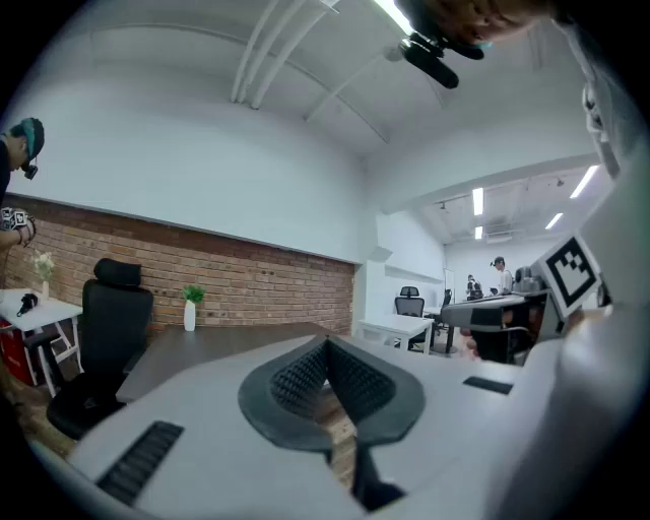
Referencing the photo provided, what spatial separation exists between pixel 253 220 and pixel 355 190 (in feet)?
4.914

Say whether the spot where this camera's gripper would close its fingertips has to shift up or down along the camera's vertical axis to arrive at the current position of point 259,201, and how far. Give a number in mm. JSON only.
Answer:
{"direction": "up", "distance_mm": 535}

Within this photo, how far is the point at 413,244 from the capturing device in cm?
322.7

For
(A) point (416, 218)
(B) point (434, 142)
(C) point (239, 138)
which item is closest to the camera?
(C) point (239, 138)

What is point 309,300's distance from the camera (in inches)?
59.78

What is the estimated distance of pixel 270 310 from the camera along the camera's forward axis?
1260mm

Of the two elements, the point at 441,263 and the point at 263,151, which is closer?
the point at 263,151

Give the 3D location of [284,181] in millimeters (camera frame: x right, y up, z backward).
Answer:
(-367, 744, -1323)

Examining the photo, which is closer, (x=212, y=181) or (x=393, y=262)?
(x=212, y=181)

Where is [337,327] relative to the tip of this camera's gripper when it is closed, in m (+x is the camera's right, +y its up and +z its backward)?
(0.151, -0.736, -1.612)

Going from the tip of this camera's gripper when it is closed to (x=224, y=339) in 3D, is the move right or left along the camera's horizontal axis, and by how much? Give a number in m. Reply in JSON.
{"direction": "left", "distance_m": 0.613}

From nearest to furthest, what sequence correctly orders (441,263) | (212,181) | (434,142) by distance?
(212,181), (434,142), (441,263)

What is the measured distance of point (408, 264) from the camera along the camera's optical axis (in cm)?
290.6

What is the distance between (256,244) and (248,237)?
166 millimetres

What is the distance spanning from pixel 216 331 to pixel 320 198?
1.524 meters

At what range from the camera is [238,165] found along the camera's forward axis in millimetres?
1048

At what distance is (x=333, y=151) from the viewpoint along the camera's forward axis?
6.007ft

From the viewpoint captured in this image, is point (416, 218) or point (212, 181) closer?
point (212, 181)

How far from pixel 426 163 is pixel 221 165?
7.148 ft

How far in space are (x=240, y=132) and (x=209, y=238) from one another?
1.002 metres

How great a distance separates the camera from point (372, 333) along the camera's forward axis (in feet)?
5.495

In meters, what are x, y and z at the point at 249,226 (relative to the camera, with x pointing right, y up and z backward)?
(-0.568, 0.256, -1.088)

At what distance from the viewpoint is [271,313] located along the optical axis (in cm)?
126.4

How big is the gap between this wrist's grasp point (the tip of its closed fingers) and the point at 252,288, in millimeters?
1241

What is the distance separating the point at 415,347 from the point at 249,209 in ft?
9.795

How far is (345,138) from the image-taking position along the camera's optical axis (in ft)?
6.349

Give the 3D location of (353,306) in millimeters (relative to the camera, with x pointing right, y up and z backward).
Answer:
(380, -584, -1901)
